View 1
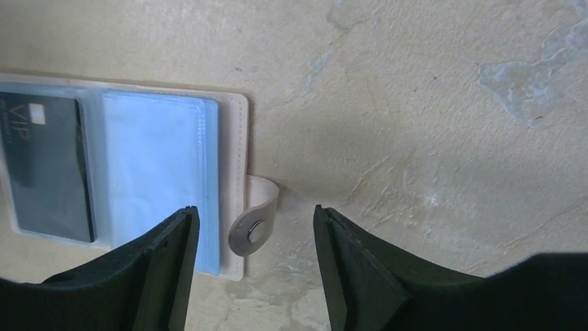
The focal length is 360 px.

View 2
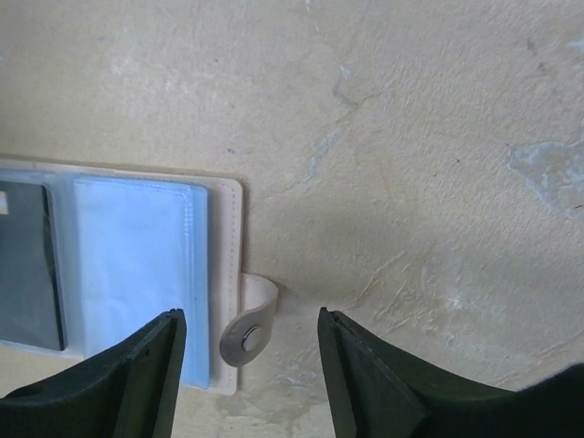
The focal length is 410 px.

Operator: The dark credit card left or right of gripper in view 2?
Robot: left
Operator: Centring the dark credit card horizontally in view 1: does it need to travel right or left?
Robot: right
